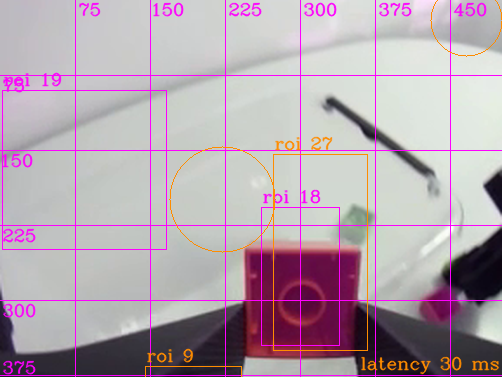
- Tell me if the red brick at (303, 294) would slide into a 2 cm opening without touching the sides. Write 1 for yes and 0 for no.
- 0
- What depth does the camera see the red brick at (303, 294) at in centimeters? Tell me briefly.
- Around 10.3 cm.
